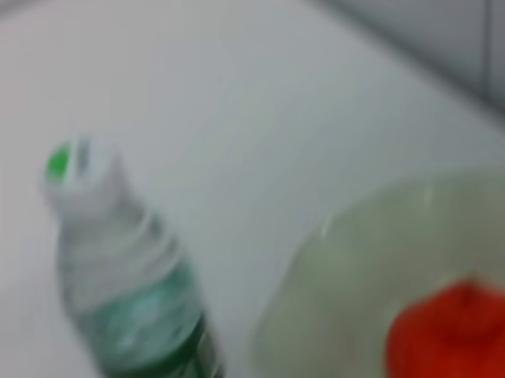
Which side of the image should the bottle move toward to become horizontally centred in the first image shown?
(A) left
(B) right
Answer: B
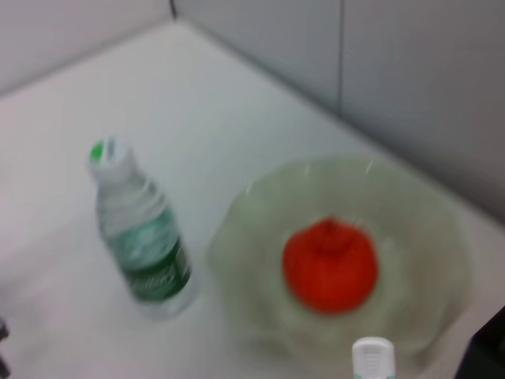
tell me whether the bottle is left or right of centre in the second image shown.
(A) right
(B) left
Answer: B
